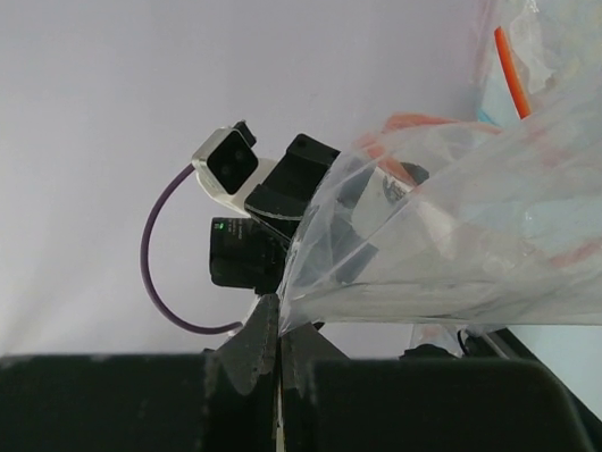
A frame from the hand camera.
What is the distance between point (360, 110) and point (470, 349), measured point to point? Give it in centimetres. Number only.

42.8

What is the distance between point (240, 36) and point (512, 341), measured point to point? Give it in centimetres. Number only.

61.3

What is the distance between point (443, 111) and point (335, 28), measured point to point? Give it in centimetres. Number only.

24.5

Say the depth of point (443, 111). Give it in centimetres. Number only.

78.7

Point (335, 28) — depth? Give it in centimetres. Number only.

71.4

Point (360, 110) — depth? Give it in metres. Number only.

0.772

